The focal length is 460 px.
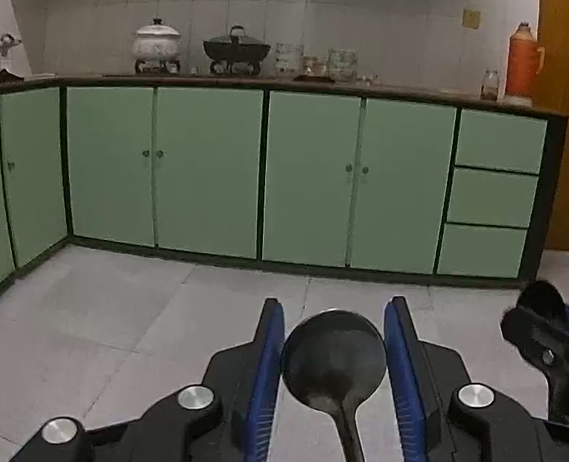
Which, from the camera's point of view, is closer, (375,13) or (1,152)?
(1,152)

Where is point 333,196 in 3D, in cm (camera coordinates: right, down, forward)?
(19.1, -13.5, 178.4)

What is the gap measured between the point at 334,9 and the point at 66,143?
4.645 ft

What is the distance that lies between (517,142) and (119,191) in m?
1.68

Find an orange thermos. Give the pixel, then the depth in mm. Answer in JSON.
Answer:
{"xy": [524, 62], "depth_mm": 1598}

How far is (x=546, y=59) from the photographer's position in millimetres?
1936

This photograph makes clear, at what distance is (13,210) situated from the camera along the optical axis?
159.0 cm

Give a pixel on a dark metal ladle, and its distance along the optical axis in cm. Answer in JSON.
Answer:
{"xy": [334, 357], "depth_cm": 12.1}

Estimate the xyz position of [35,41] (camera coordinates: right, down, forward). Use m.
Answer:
(-1.463, -1.035, 2.179)

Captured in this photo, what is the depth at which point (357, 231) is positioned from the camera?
1.82 meters

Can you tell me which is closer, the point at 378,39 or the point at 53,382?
the point at 53,382

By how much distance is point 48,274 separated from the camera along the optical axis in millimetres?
1763

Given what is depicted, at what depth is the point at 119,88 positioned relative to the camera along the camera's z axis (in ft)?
5.79

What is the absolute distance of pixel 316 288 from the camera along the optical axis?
6.018 ft

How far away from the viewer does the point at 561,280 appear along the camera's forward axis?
74.94 inches

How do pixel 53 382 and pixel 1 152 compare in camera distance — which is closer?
pixel 53 382

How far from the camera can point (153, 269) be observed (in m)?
1.90

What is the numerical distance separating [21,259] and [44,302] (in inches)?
9.85

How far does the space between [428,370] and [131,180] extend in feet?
6.41
